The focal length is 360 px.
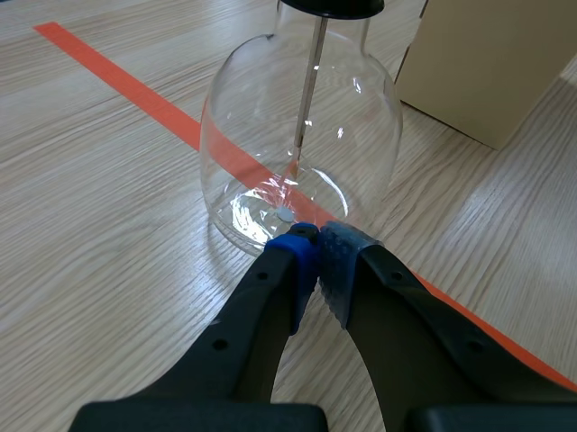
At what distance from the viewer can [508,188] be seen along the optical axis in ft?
0.799

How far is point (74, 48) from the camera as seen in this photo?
0.296 m

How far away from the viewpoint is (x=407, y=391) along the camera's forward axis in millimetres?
82

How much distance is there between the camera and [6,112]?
23.8 centimetres

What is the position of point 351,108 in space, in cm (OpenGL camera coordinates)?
(2.2, 4.4, -13.4)

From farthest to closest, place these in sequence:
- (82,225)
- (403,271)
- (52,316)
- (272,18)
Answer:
(272,18) > (82,225) > (52,316) > (403,271)

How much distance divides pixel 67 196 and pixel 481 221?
0.814 feet

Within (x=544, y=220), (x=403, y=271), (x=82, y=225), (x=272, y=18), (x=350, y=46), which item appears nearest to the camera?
(x=403, y=271)

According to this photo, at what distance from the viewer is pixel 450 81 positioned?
0.850ft

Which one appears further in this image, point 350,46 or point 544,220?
point 544,220

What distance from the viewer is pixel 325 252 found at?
12.2 cm

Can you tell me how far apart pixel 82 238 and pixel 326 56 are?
151mm

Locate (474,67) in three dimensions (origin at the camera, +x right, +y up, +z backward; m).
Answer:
(0.127, 0.109, -0.244)

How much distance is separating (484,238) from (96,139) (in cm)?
25.3

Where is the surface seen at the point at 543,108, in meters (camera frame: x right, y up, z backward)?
(0.226, 0.104, -0.315)

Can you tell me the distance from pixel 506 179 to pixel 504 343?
0.419ft

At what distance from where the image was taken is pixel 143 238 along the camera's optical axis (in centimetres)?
18.8

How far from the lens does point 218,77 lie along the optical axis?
146 mm

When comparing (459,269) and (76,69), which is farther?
(76,69)

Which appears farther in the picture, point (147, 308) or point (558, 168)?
point (558, 168)

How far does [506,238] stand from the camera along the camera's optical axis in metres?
0.214

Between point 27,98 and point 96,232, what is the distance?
0.140m
